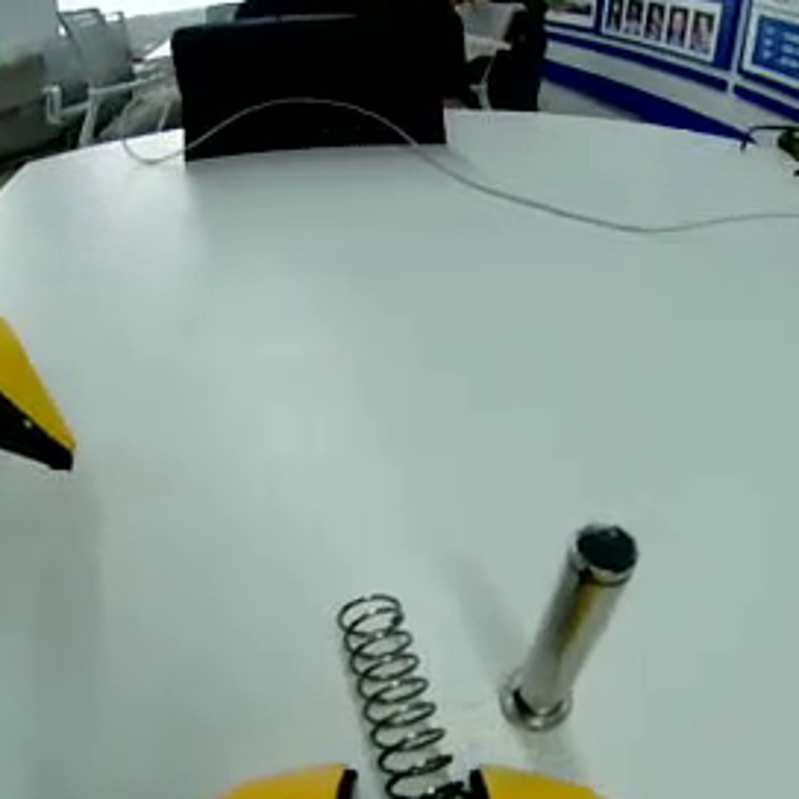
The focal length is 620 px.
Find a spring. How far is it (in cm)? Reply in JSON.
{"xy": [395, 685], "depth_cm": 14.0}
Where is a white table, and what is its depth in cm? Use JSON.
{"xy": [198, 427], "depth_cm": 20.2}
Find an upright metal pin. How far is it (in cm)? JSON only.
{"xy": [562, 624], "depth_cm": 10.7}
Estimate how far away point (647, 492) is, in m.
0.19
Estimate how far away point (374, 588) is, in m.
0.16
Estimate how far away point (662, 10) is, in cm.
228.8
